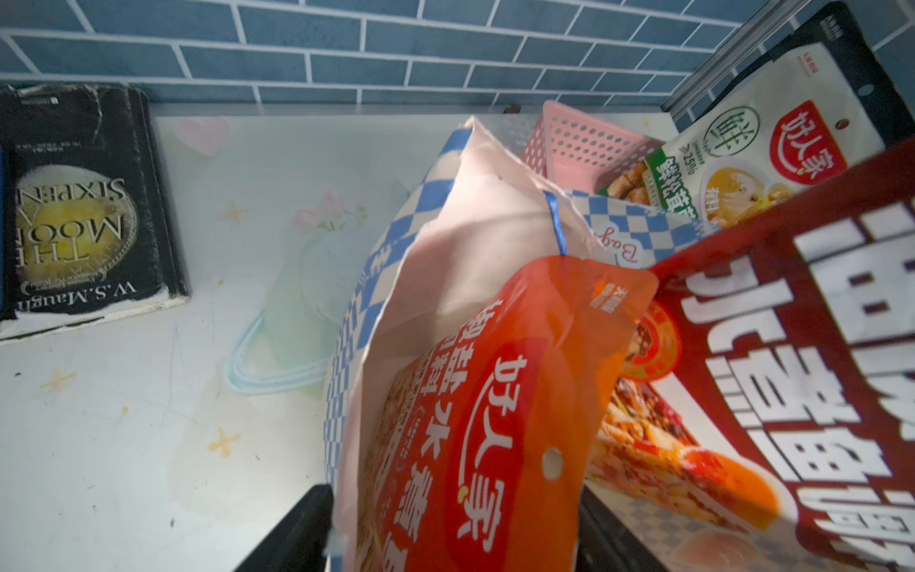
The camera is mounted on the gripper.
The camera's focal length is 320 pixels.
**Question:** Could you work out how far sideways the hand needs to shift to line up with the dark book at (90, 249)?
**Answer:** 12.0in to the left

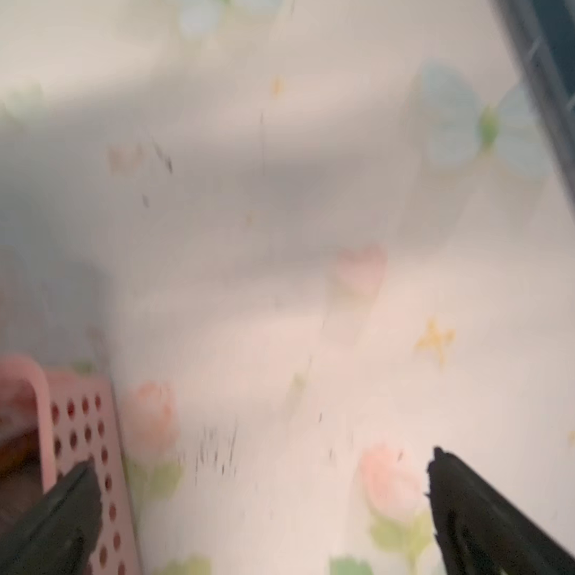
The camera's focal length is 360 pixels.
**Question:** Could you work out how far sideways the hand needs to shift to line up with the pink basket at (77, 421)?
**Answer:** 3.8in to the left

